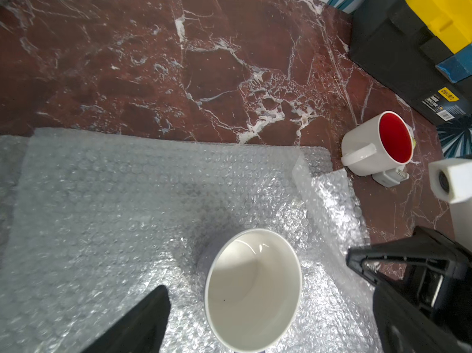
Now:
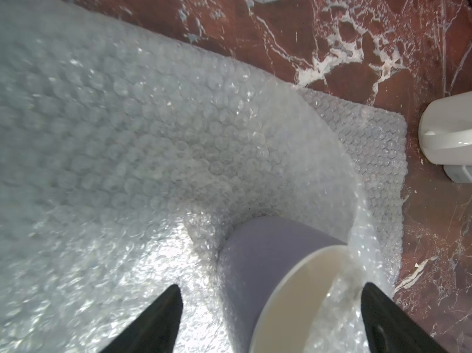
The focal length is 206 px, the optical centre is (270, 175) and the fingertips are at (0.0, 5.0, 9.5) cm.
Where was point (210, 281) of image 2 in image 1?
[191, 289]
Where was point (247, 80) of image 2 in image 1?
[202, 148]
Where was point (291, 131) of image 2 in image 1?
[239, 173]
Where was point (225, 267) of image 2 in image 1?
[200, 274]
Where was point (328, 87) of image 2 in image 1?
[262, 140]
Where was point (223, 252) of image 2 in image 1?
[198, 264]
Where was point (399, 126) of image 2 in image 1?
[322, 154]
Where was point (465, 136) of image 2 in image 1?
[361, 152]
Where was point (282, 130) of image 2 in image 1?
[232, 173]
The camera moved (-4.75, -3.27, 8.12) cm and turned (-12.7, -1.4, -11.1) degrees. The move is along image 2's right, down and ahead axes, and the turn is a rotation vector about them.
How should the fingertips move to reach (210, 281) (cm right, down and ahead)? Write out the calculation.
Match in image 1: (191, 289)
Lens distortion: small
Corrected for the turn = (191, 289) rotated by (12.7, 1.4, 11.1) degrees = (188, 220)
Parallax in y = 220 - 281 = -61 px
Pixels from centre = 220 - 175 = 45 px
Depth = (focal length * move down - pixels from centre * move ahead) / parallax = (206 * (-3.27) - 45 * 8.12) / (-61) = (-673.62 - 365.4) / (-61) = -1039.02 / (-61) = 17.0 cm
Right of the camera ~ -5.0 cm
Down from the camera ~ 8.3 cm
Offset = (right, down, depth) - fingertips = (-5.0, 8.3, 17.0) - (0.0, 5.0, 9.5) = (-5.0, 3.3, 7.5) cm
Would the fingertips close on that exact spot? no
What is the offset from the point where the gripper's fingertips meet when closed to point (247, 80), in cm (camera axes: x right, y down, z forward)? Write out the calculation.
Match in image 1: (202, 148)
Lens distortion: small
Corrected for the turn = (202, 148) rotated by (12.7, 1.4, 11.1) degrees = (215, 87)
Parallax in x = 215 - 247 = -32 px
Pixels from centre = 215 - 270 = -55 px
Depth = (focal length * move right - pixels from centre * move ahead) / parallax = (206 * (-4.75) - (-55) * 8.12) / (-32) = (-978.5 - (-446.6)) / (-32) = -531.9 / (-32) = 16.6 cm
Right of the camera ~ -1.9 cm
Down from the camera ~ -7.1 cm
Offset = (right, down, depth) - fingertips = (-1.9, -7.1, 16.6) - (0.0, 5.0, 9.5) = (-1.9, -12.1, 7.1) cm
Would the fingertips close on that exact spot? no
